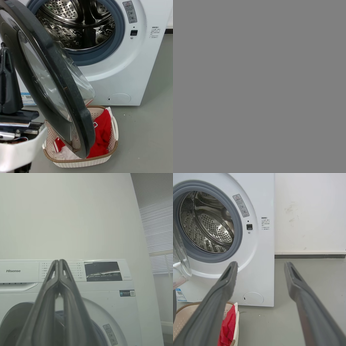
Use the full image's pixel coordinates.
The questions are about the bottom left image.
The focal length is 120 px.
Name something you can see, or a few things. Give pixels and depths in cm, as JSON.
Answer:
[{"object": "washing machine", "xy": [105, 317], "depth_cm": 49.1}]

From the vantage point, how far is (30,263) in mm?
454

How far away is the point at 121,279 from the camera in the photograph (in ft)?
1.819

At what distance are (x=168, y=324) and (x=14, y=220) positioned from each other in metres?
2.154

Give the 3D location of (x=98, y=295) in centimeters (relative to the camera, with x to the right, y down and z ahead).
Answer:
(4.8, 14.8, 50.4)

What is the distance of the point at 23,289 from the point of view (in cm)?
41.5

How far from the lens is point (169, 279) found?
164.8 cm

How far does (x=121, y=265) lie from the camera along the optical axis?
58.0 centimetres

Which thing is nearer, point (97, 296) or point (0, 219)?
point (97, 296)

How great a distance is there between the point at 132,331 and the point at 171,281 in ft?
4.680

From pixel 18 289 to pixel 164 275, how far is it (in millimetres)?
1681

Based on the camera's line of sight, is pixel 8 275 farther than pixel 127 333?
No

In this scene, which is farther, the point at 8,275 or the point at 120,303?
the point at 120,303

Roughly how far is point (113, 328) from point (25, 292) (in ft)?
1.208

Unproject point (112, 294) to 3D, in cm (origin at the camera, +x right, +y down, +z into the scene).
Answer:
(10.6, 14.7, 52.3)

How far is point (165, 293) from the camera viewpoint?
5.636ft

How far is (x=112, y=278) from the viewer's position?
544mm

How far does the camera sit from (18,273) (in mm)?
425
